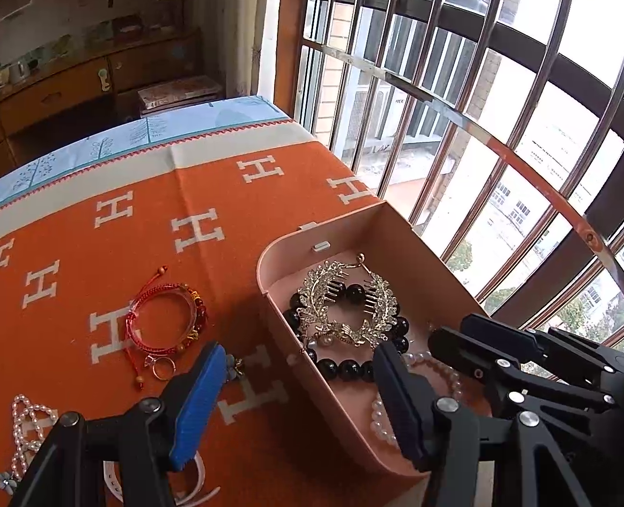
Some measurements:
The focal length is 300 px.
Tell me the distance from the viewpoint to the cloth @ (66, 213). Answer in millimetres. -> 256 millimeters
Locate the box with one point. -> (347, 237)
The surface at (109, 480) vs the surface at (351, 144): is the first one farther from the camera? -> no
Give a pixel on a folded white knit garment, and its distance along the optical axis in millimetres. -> I don't see the folded white knit garment anywhere in the frame.
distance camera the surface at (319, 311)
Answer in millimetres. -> 204 millimeters
